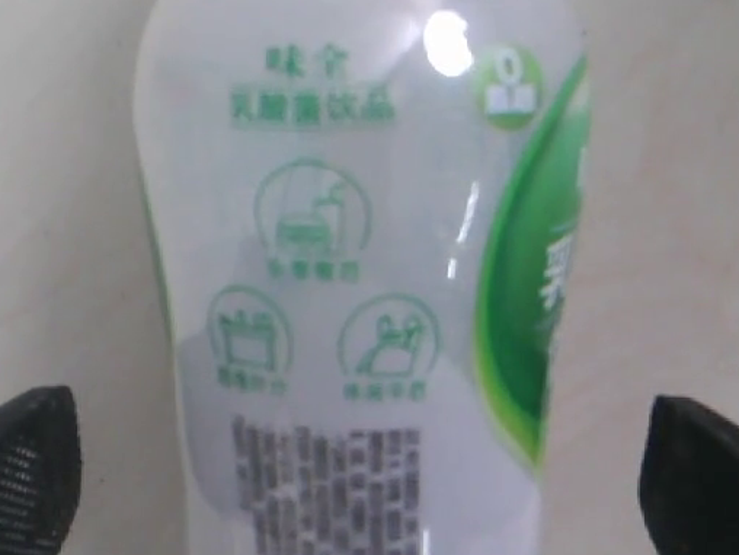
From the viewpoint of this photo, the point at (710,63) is 134 mm away.
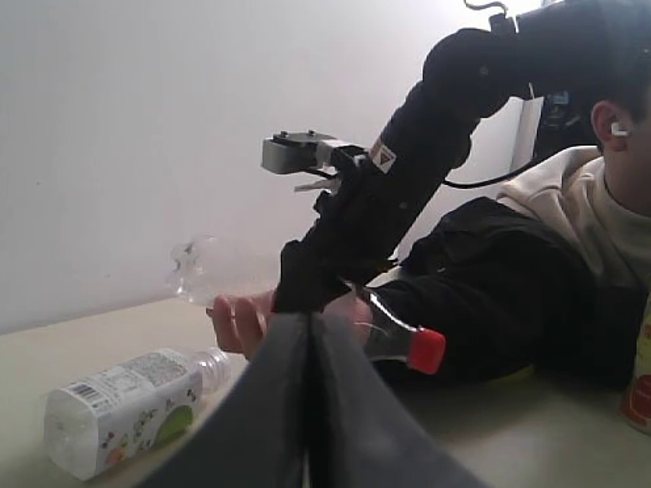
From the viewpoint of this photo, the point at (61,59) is 643 mm away.
